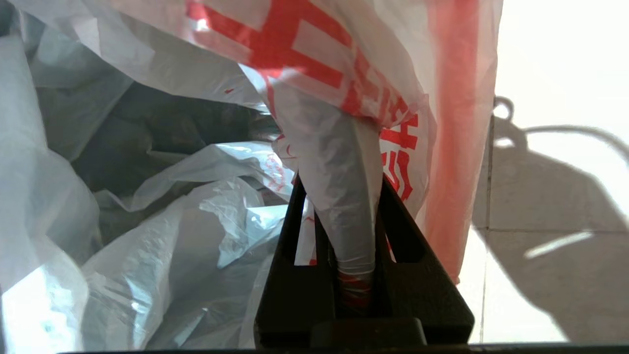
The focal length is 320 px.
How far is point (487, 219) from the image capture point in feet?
0.967

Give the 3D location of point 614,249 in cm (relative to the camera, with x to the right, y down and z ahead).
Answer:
(25.1, 6.0, 26.2)

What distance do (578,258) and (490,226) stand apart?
7.4 cm

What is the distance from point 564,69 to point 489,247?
0.162 metres

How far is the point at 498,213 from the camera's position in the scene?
0.290 metres

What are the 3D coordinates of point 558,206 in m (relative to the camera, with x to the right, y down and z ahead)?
(0.211, 0.025, 0.271)

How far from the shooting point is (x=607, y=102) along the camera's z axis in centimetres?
23.7

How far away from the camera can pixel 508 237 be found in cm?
29.0

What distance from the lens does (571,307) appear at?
0.282 meters

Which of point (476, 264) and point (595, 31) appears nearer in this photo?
point (595, 31)

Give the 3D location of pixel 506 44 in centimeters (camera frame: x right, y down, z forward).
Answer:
(15.1, -10.6, 24.7)

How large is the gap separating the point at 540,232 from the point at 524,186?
0.045m

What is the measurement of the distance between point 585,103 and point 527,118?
0.128 ft

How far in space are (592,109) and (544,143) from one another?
3.9 centimetres

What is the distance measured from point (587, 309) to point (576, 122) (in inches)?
6.56

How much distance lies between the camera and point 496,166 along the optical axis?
0.919ft

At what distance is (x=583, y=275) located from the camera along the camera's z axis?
27.5cm

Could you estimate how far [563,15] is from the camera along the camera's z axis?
0.228 meters

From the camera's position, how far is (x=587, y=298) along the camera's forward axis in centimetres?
27.7
